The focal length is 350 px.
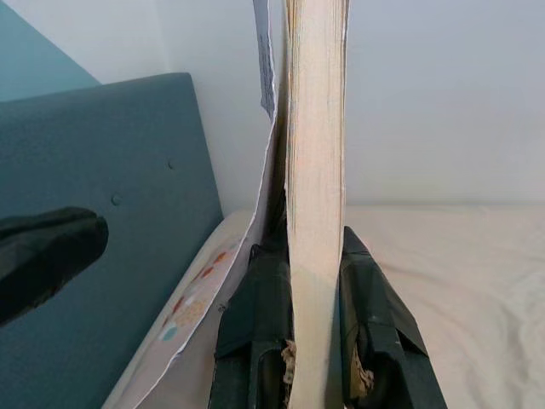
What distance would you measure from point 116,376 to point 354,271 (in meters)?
0.686

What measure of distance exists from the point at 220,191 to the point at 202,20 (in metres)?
0.468

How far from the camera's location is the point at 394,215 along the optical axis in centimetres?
91.4

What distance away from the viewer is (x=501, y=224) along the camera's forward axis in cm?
83.5

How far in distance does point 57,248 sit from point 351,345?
108mm

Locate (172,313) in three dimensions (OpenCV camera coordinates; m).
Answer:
(-0.158, 0.180, 0.552)

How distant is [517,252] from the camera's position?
0.757 metres

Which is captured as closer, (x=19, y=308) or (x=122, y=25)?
(x=19, y=308)

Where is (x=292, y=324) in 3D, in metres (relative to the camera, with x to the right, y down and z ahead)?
(0.004, 0.023, 0.064)

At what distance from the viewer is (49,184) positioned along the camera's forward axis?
50.8cm

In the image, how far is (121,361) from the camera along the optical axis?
24.77 inches

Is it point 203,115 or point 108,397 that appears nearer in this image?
point 108,397

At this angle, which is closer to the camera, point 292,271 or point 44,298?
point 292,271

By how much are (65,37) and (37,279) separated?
733 mm

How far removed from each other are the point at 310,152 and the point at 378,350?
1.79 inches

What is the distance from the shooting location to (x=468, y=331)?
567mm

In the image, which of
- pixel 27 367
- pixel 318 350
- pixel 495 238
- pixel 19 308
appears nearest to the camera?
pixel 318 350

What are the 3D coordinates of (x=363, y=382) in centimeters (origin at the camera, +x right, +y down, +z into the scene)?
(1.7, 3.3, 6.3)

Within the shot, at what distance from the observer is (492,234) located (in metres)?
0.806

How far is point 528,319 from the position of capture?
579mm

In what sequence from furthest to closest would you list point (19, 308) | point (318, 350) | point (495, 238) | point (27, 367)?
point (495, 238) → point (27, 367) → point (19, 308) → point (318, 350)

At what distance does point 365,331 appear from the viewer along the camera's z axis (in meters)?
0.063

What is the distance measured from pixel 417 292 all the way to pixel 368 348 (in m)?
0.675
